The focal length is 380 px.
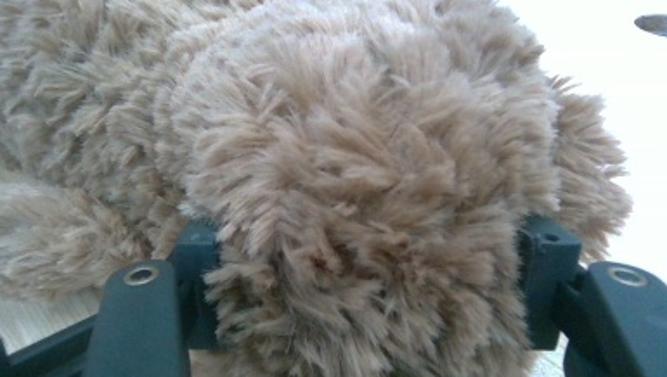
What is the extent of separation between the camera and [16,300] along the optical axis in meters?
0.151

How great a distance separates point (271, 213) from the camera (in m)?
0.072

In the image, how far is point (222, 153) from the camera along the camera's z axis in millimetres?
77

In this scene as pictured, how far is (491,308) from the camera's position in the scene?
7.2 cm

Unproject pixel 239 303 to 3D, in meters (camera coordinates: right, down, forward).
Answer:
(-0.019, 0.023, 0.075)

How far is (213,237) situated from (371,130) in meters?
0.038

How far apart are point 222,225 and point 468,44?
65 millimetres

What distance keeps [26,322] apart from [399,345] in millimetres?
159

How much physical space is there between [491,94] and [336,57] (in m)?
0.033

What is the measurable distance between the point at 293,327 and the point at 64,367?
1.56 inches

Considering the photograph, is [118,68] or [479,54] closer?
[479,54]

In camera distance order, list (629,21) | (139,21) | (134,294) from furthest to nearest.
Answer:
(629,21), (139,21), (134,294)

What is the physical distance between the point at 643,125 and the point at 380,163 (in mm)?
239

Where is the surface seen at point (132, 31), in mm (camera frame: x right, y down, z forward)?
(-76, -60, 139)

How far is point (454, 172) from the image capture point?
7.2 cm

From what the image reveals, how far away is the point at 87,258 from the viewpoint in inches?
5.52

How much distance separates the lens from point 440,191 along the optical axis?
0.233 feet

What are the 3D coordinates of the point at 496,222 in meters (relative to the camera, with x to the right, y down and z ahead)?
(0.031, 0.006, 0.073)

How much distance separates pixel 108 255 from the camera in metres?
0.138

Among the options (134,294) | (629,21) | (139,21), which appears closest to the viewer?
(134,294)

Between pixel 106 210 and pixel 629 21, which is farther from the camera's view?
pixel 629 21

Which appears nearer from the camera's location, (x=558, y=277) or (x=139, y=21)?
(x=558, y=277)

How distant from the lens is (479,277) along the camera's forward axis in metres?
0.071
